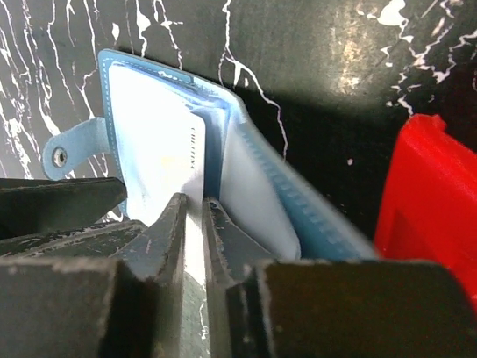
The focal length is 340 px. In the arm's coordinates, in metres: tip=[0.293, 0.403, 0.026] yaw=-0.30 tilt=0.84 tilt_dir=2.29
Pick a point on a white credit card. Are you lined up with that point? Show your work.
White credit card: at (160, 137)
Going straight down, the gripper lands at: (215, 192)
Error right in the picture ≈ -0.020 m
Error up in the picture ≈ 0.026 m
Picture right, in the arm's axes = (cos(yaw), sin(yaw)) = (cos(-0.30), sin(-0.30)) = (0.955, -0.296)
Picture up, in the arm's axes = (-sin(yaw), cos(yaw)) = (0.296, 0.955)
Move = error right * picture right + error up * picture up = -0.020 * (0.955, -0.296) + 0.026 * (0.296, 0.955) = (-0.011, 0.031) m
Target = tip + move = (0.293, 0.403) + (-0.011, 0.031) = (0.282, 0.434) m
Distance to move = sqrt((-0.011)^2 + 0.031^2) = 0.033 m
Lined up (within 0.02 m)? 0.033 >= 0.02, so no
